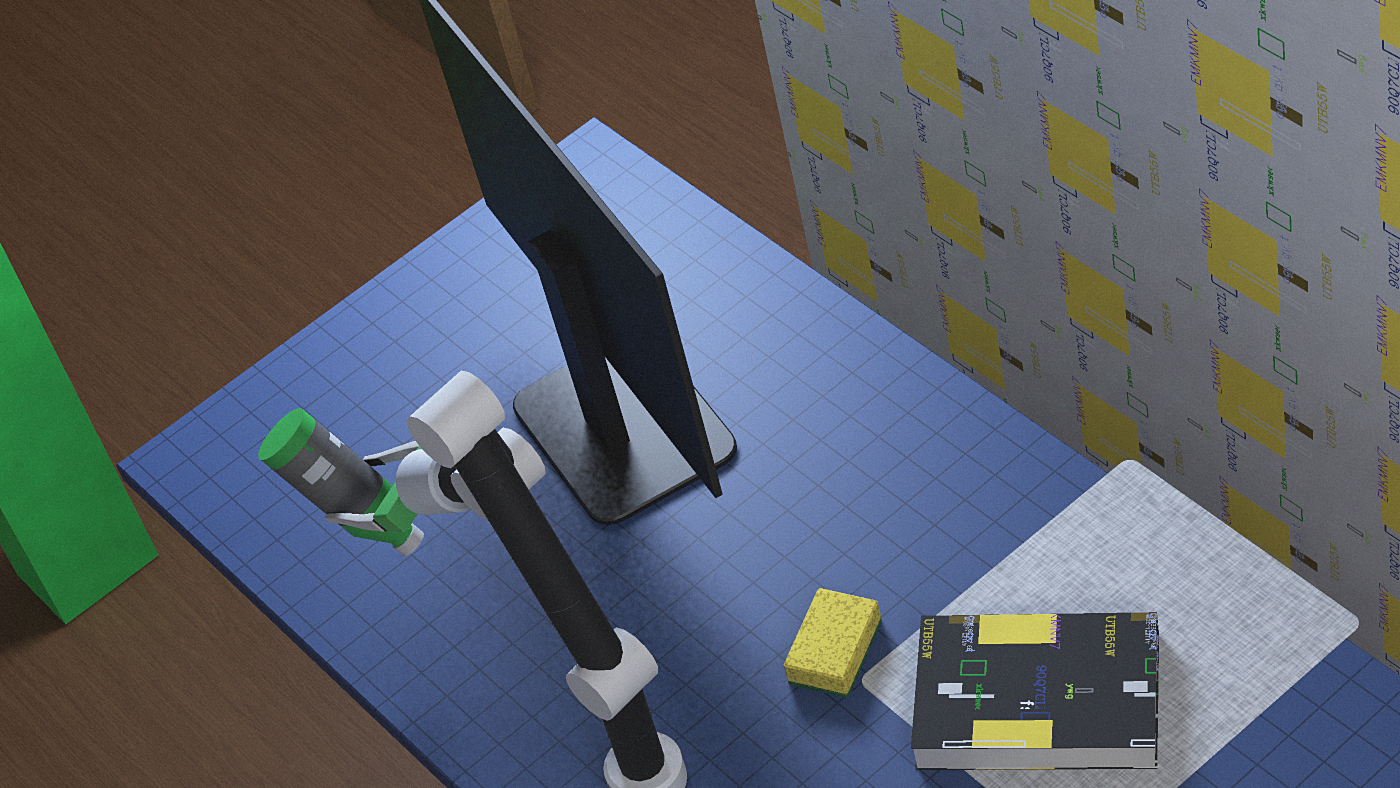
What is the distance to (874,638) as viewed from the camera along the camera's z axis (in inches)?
111.29

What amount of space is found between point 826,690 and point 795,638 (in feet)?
0.190

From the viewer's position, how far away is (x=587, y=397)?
9.805 feet

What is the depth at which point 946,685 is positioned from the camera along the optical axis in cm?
273.4

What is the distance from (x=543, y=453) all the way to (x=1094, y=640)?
2.094 feet

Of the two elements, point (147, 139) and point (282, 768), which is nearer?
point (282, 768)

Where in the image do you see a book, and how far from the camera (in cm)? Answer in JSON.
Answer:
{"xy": [1037, 692], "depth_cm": 271.1}

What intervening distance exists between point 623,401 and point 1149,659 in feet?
2.146

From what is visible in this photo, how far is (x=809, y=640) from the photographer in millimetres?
2800

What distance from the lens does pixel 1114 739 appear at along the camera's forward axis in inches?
104.84

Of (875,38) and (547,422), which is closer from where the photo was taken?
(547,422)

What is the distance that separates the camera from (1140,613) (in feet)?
9.019

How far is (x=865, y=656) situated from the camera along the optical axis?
9.223 ft

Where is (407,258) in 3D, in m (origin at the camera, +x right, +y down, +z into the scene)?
(-0.326, -0.151, 3.284)

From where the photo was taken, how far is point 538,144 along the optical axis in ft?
8.980

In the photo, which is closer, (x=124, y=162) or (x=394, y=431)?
(x=394, y=431)

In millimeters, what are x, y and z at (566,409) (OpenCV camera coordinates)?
(-139, 16, 3080)

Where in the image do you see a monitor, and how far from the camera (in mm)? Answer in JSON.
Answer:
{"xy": [586, 310], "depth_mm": 2885}

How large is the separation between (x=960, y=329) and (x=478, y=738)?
1015mm
